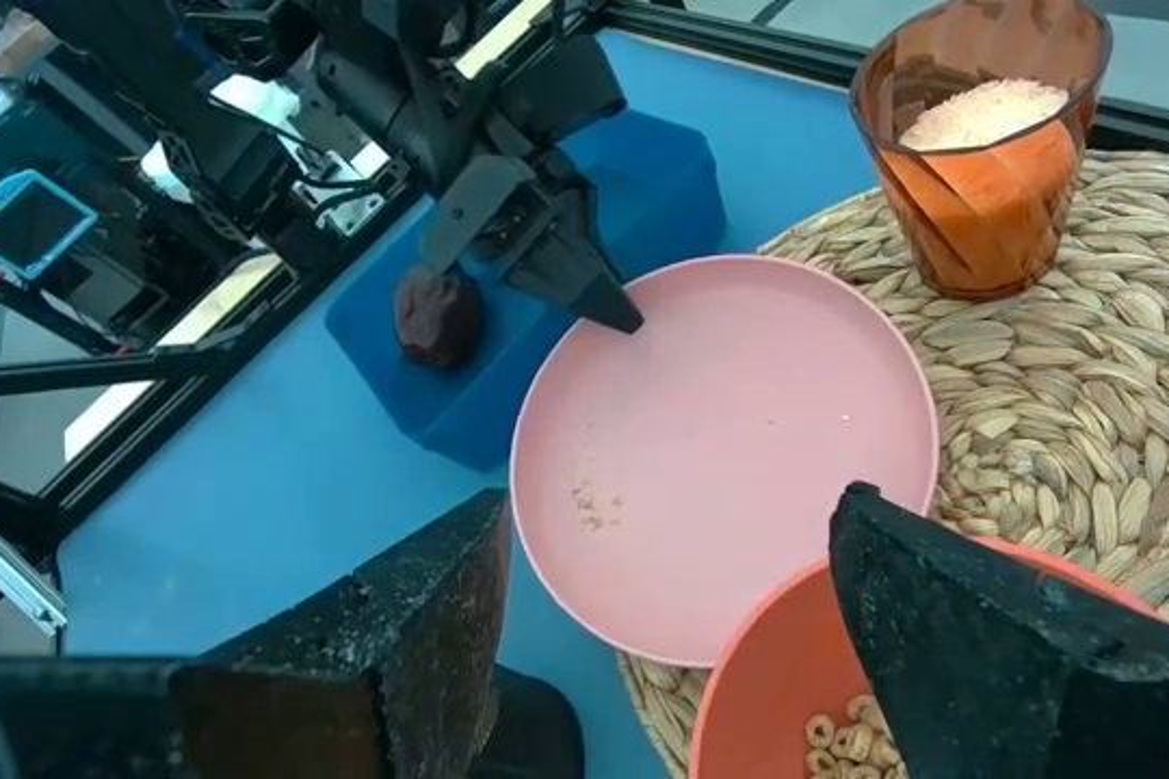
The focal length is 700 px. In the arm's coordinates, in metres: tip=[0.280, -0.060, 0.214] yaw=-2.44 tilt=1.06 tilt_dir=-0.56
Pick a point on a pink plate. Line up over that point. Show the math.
Pink plate: at (704, 423)
Where the gripper would land: (898, 735)
Error right in the picture ≈ -0.060 m
Error up in the picture ≈ 0.154 m
Picture right, in the arm's axes = (cos(yaw), sin(yaw)) = (cos(-2.44), sin(-2.44)) = (-0.764, -0.645)
Picture up, in the arm's axes = (-sin(yaw), cos(yaw)) = (0.645, -0.764)
Move = error right × picture right + error up × picture up = -0.060 × (-0.764, -0.645) + 0.154 × (0.645, -0.764) = (0.145, -0.079) m
Target = tip + move = (0.280, -0.060) + (0.145, -0.079) = (0.425, -0.139) m
Distance to move = √(0.145² + (-0.079)²) = 0.165 m
Lined up to begin with (within 0.02 m)? 0.165 ≥ 0.02, so no
